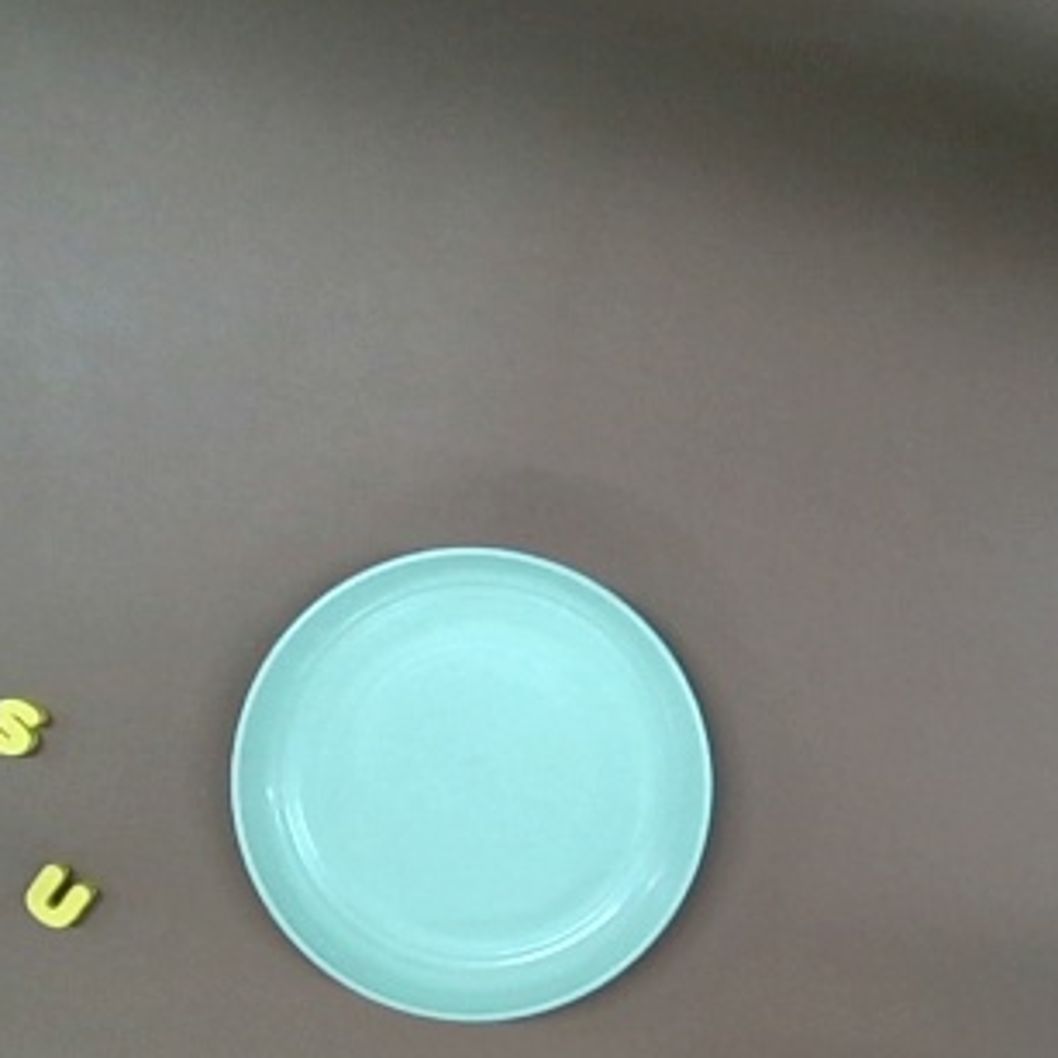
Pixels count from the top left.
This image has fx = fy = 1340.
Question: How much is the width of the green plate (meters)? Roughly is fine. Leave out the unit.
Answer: 0.20

